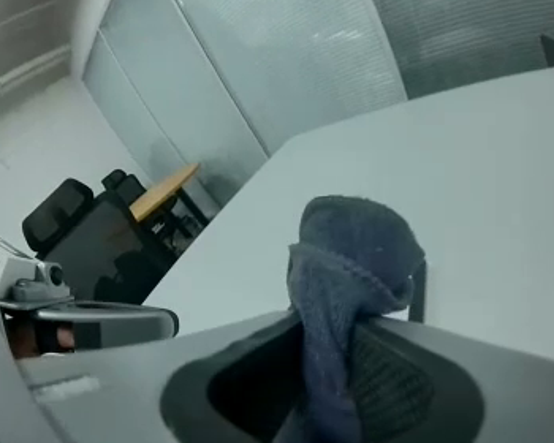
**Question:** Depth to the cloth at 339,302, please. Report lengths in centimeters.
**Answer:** 9.1

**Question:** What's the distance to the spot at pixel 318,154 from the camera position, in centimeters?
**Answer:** 66.8

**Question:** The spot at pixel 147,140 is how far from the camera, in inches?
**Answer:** 104.9

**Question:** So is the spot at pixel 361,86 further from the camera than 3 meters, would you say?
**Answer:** No

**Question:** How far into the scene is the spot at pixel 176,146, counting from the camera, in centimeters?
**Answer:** 243.4

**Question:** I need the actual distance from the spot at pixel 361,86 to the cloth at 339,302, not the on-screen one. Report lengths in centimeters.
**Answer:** 133.3

